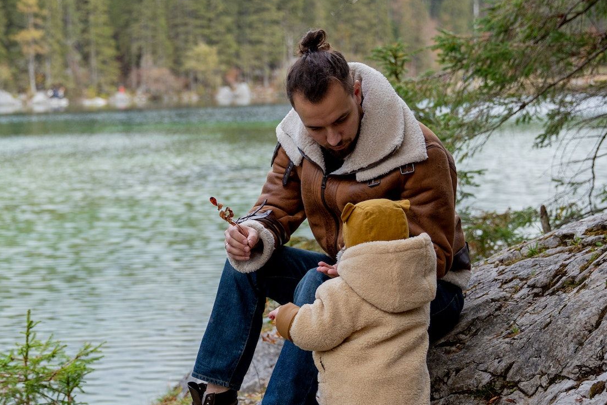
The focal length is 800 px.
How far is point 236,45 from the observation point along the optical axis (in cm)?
7174

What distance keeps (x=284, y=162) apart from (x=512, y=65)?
307cm

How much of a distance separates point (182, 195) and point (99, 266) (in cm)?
639

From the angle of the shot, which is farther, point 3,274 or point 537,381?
point 3,274

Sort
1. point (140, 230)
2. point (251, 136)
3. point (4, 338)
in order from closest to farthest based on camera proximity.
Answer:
point (4, 338)
point (140, 230)
point (251, 136)

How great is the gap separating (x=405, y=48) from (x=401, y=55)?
11.0 inches

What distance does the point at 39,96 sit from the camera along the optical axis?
210 feet

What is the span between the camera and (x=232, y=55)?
71368 millimetres

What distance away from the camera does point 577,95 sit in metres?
5.69

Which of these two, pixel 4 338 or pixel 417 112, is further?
pixel 4 338

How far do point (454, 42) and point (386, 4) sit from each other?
6018 cm

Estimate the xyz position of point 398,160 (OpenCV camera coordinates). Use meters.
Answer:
(0.31, -0.14, 2.67)

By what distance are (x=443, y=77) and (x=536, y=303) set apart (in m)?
3.31

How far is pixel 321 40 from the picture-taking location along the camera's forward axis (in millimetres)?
2648

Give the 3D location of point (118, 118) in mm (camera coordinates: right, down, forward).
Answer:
(-10723, -4869, 45635)

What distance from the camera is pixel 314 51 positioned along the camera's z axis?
8.56ft

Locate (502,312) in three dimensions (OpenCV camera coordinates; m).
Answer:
(0.76, 0.42, 3.15)

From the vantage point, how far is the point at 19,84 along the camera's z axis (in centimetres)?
6579

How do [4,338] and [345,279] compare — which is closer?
[345,279]

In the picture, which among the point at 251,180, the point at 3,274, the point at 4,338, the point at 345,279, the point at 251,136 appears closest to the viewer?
the point at 345,279

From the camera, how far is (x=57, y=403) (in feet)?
12.5

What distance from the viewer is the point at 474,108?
19.5ft

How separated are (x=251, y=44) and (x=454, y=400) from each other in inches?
2797
